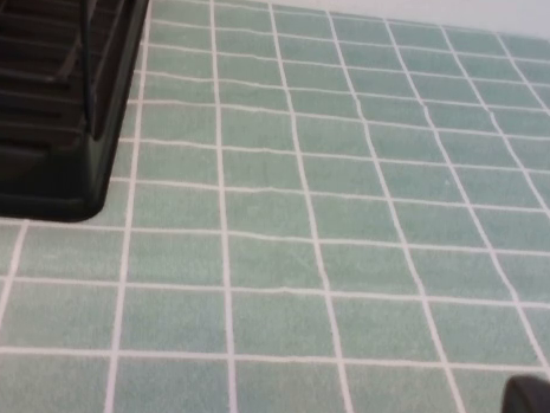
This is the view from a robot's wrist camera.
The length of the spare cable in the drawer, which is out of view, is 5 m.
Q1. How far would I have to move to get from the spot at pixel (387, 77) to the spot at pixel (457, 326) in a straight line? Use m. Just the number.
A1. 0.231

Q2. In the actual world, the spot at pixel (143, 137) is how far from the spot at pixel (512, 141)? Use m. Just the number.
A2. 0.244

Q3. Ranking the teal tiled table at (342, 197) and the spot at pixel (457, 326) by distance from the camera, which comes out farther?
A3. teal tiled table at (342, 197)

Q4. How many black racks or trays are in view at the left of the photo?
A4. There is one black rack at the left.

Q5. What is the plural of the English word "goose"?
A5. The plural of "goose" is "geese".

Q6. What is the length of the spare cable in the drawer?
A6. The spare cable in the drawer is 5 m long.

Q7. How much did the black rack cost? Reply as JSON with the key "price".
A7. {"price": "can't tell from the photo"}

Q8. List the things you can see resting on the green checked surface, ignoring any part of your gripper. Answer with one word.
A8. Rack

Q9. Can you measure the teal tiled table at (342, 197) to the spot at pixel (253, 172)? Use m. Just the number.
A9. 0.052

